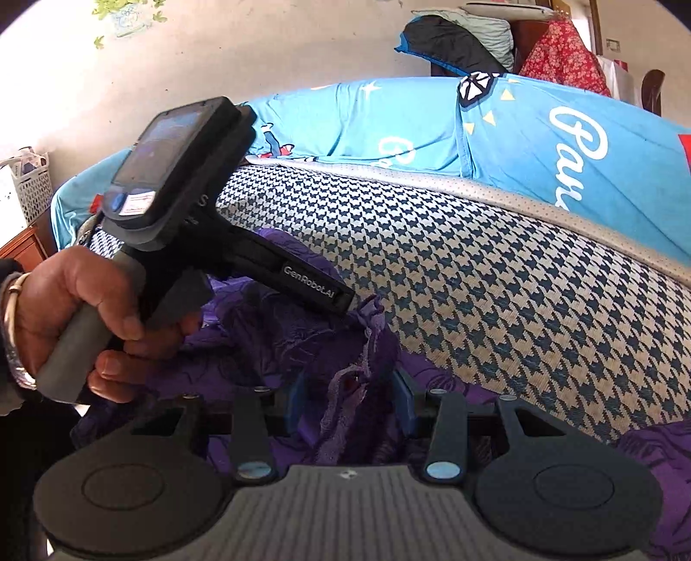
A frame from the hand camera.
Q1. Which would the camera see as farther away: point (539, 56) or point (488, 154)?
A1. point (539, 56)

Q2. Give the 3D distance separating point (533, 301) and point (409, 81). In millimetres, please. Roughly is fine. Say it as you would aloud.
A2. four hundred fifteen millimetres

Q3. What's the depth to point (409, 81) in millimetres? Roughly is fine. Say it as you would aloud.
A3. four hundred thirty-six millimetres

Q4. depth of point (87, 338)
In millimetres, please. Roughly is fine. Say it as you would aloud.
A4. one hundred twenty-three millimetres

